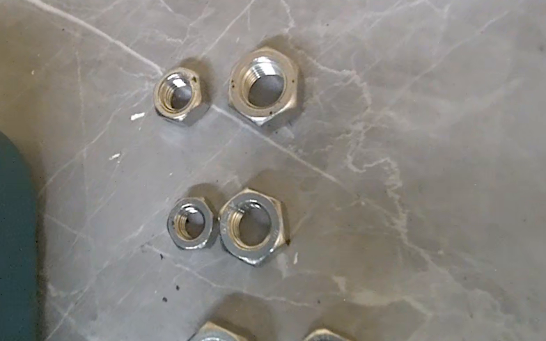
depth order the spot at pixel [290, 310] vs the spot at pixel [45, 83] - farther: The spot at pixel [45, 83]
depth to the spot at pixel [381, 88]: 16.5 cm
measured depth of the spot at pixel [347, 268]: 15.7 cm
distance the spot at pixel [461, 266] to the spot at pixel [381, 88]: 5.7 cm
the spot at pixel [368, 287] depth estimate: 15.5 cm
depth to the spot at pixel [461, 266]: 15.1 cm
